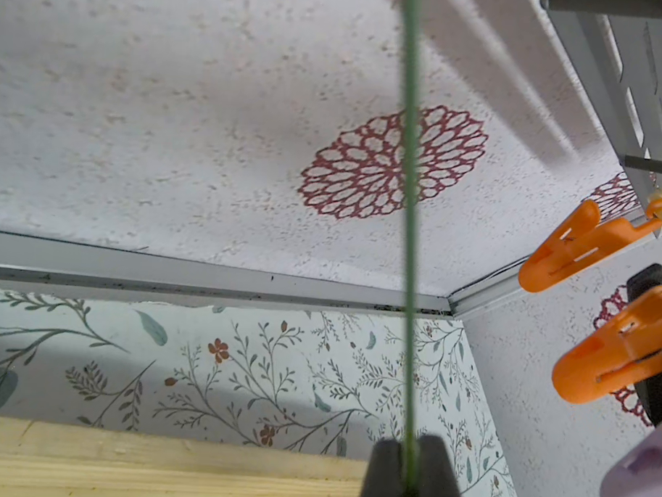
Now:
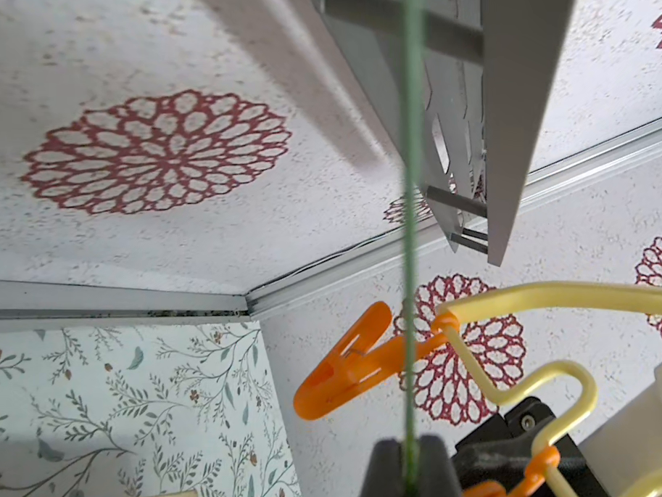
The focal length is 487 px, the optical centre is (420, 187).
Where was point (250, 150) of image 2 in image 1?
[454, 155]
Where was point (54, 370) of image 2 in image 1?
[318, 342]
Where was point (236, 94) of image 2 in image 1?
[444, 106]
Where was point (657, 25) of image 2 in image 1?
out of view
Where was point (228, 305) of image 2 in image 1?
[434, 305]
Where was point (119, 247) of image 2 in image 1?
[356, 247]
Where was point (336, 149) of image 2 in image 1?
[528, 147]
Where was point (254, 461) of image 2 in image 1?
[469, 446]
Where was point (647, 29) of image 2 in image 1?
out of view
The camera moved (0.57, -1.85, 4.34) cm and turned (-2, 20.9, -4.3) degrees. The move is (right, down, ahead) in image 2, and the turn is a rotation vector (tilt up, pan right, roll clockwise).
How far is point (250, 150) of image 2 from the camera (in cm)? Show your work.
Match in image 1: (454, 155)
Lens distortion: small
Without the rotation = (454, 155) rotated by (2, -20.9, 4.3) degrees = (275, 132)
Disparity in x = 275 - 250 = 25 px
Pixels from centre = 275 - 420 = -145 px
Depth = (focal length · move right - pixels from centre · move ahead) / disparity = (487 · 0.57 - (-145) · 4.34) / 25 = (277.59 - (-629.3)) / 25 = 906.89 / 25 = 36.3 cm
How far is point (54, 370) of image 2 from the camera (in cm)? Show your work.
Match in image 1: (318, 342)
Lens distortion: small, but non-square pixels can throw off triangulation
Depth by eye ≈ 37.4 cm
